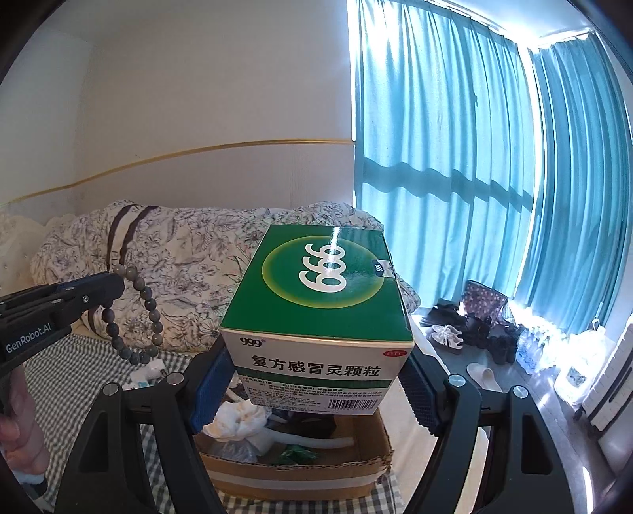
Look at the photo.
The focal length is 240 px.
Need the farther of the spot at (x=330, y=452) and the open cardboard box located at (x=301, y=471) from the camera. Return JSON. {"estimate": "spot at (x=330, y=452)"}
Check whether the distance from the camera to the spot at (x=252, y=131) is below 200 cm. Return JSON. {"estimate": true}
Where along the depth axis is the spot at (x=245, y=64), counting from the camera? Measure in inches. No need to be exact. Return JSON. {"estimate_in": 38}
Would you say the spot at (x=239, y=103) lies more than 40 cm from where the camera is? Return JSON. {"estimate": true}
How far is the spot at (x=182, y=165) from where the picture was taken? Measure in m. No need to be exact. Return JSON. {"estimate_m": 1.14}
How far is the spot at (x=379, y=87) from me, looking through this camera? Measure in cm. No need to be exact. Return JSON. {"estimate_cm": 108}
